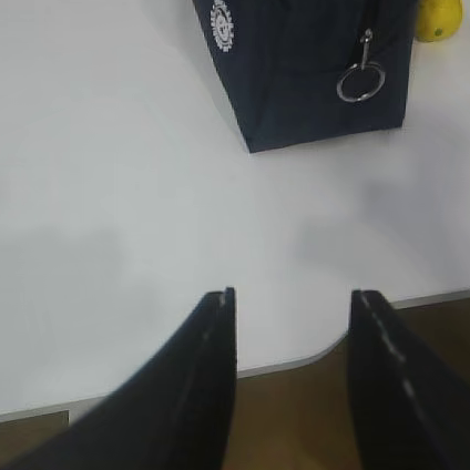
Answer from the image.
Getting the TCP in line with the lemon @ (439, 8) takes 11.9cm right and 4.9cm up.
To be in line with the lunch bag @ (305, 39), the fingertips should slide 0.9cm right.
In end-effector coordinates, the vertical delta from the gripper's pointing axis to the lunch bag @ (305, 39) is 4.1cm up.
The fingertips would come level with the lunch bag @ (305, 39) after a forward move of 20.8cm.
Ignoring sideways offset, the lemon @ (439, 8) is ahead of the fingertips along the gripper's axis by 35.4cm.
